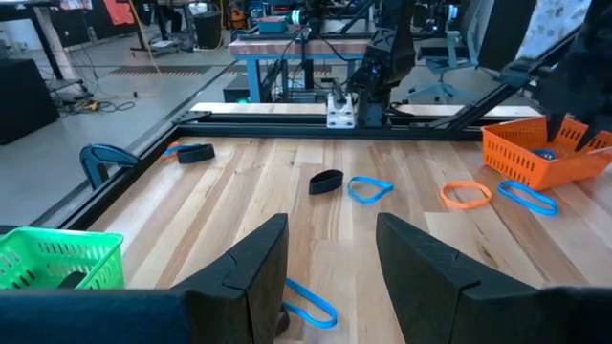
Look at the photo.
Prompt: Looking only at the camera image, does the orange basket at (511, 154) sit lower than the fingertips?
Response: no

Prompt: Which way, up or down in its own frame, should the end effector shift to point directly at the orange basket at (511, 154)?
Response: down

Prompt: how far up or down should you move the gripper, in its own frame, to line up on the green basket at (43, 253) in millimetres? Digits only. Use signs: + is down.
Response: 117

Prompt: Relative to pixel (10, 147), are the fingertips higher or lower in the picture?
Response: lower

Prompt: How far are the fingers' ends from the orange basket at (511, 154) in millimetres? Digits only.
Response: 411

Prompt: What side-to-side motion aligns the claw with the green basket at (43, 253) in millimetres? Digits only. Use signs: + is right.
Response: -265

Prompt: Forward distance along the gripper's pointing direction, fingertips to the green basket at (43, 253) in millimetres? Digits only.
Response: 154

